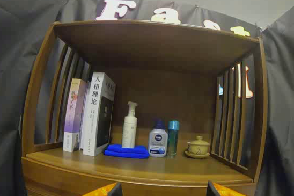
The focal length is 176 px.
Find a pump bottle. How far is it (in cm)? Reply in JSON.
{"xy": [130, 125], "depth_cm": 56.9}
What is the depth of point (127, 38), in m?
0.437
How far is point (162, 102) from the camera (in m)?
0.695
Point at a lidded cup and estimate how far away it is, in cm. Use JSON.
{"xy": [198, 147], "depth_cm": 58.3}
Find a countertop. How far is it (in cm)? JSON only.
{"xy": [144, 170], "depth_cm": 38.2}
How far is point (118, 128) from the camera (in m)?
0.667
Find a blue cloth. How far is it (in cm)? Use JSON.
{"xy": [126, 151], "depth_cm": 50.6}
